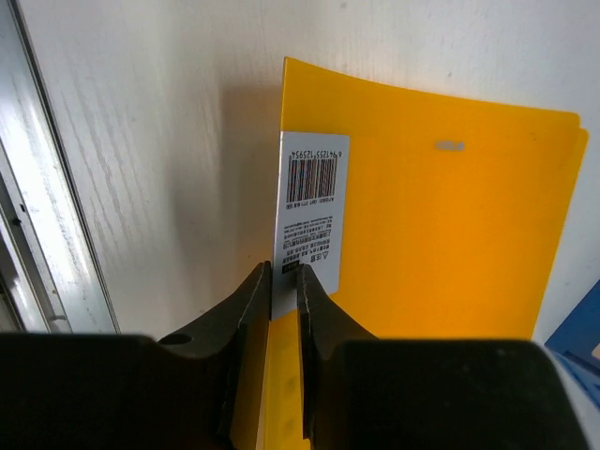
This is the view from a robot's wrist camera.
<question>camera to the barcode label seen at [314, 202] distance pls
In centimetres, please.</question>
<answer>about 14.8cm</answer>
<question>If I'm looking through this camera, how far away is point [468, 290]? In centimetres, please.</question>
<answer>about 24.1cm</answer>
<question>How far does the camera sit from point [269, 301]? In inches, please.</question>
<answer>about 5.2in</answer>
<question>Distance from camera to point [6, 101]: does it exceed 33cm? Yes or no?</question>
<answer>no</answer>
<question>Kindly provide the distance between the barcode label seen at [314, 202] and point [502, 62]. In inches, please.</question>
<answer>about 6.1in</answer>
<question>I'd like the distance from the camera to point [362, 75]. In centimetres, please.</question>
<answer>about 18.5cm</answer>
